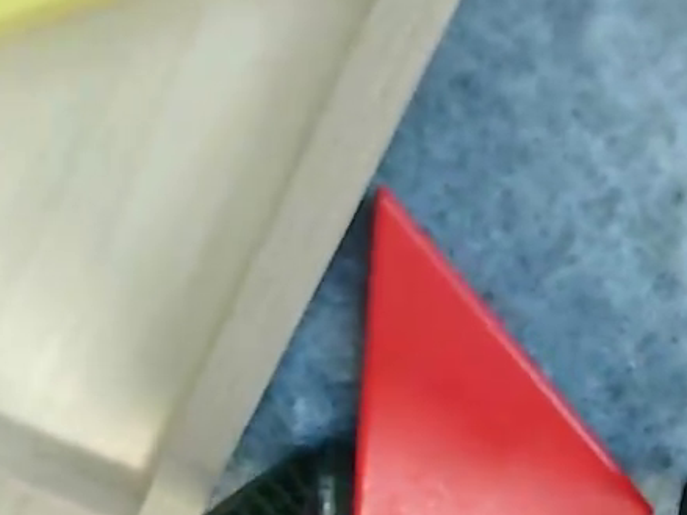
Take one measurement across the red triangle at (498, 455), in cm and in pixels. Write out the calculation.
Physical size ~ 3.9 cm
Endpoints: (359, 445), (613, 464)
Size in pixels = sqrt((613 - 359)**2 + (464 - 445)**2) = 255 px
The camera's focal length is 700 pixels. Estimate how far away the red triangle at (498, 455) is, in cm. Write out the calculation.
Distance = focal length * physical size / size in pixels = 700 * 3.9 / 255 = 10.7 cm
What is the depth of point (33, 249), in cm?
10.6
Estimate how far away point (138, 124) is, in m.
0.102
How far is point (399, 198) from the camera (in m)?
0.108
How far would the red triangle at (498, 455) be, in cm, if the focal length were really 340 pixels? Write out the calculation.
Distance = focal length * physical size / size in pixels = 340 * 3.9 / 255 = 5.2 cm
